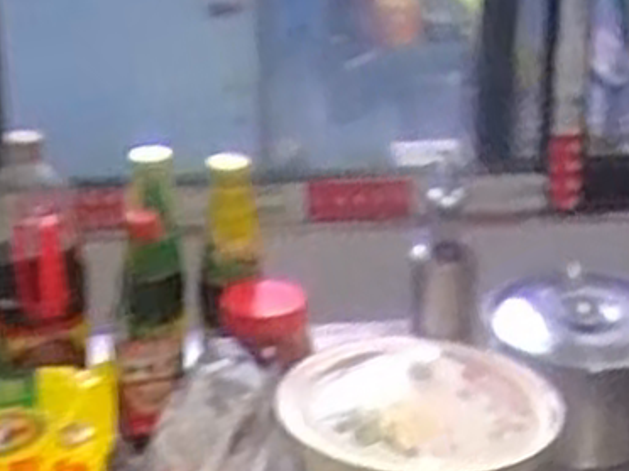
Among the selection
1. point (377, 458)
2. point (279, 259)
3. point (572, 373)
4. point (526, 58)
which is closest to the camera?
point (377, 458)

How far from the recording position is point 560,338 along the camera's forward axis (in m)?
1.218

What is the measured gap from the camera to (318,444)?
1023 millimetres

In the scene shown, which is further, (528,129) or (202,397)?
(528,129)

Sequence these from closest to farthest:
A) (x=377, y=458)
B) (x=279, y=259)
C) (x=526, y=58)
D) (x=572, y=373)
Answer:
(x=377, y=458) → (x=572, y=373) → (x=279, y=259) → (x=526, y=58)

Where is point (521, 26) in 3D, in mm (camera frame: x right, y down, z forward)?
(254, -257, 1580)

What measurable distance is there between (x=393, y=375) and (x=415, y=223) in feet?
1.314

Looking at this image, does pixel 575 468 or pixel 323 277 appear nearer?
pixel 575 468

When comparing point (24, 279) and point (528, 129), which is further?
point (528, 129)

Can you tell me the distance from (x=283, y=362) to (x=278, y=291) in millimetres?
66

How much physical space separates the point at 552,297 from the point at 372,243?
27.6 cm

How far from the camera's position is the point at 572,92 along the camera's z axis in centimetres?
147.4

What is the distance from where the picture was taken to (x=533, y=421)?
1.064m

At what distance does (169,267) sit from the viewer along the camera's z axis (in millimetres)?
1180

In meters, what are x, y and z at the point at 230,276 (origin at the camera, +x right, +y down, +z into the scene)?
(-0.076, 0.037, 1.181)

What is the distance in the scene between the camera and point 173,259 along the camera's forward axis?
1.176 metres

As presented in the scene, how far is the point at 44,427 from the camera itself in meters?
1.062

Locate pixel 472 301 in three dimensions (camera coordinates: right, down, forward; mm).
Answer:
(147, 61, 1208)

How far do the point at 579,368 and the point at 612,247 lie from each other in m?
0.341

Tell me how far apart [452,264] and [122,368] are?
1.031 feet

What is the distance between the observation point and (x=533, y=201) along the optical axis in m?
1.510

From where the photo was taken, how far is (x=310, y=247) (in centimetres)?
142.2

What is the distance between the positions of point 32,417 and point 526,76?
0.839 metres
